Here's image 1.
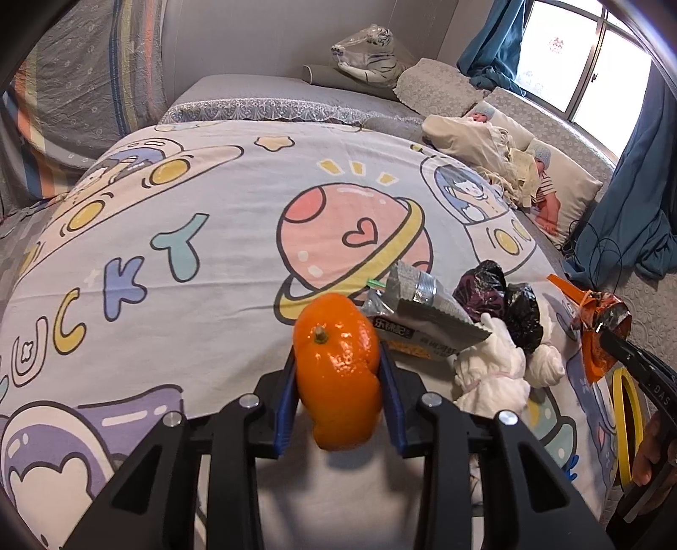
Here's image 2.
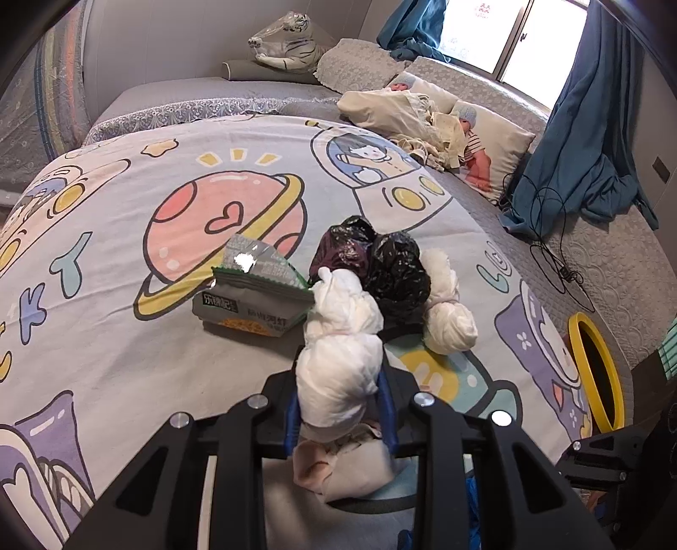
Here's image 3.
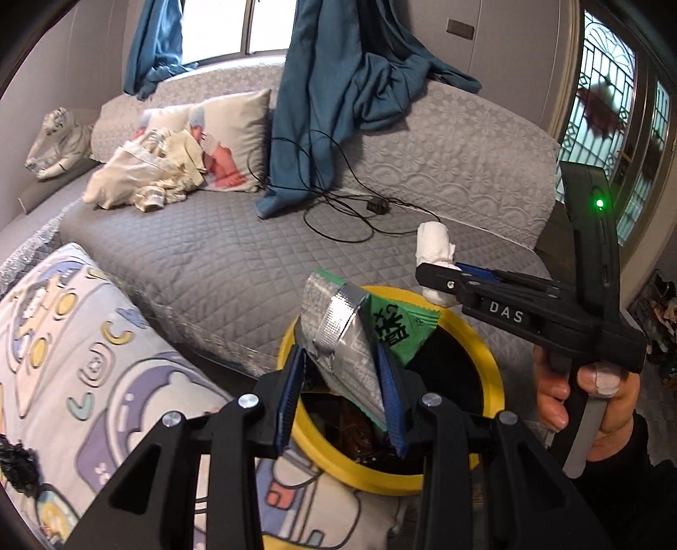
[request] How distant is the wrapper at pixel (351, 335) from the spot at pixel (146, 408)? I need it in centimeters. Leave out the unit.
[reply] 21.2
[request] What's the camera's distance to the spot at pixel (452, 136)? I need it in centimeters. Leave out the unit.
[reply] 69.1
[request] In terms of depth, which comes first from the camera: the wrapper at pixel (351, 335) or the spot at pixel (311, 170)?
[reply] wrapper at pixel (351, 335)
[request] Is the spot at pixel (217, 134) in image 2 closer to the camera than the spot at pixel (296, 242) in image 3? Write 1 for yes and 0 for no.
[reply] 1
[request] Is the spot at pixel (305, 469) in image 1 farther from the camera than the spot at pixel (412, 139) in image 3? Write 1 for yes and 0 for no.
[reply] 0
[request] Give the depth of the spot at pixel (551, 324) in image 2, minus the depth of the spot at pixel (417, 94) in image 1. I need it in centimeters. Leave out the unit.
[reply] -117.9
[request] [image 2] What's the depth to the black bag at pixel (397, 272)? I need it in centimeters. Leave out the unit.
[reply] 14.7
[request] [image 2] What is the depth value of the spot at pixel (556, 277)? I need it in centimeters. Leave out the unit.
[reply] 66.0
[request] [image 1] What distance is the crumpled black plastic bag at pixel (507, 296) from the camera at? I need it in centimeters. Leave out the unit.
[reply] 15.7
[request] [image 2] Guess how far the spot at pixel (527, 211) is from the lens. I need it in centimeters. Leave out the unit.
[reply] 77.4
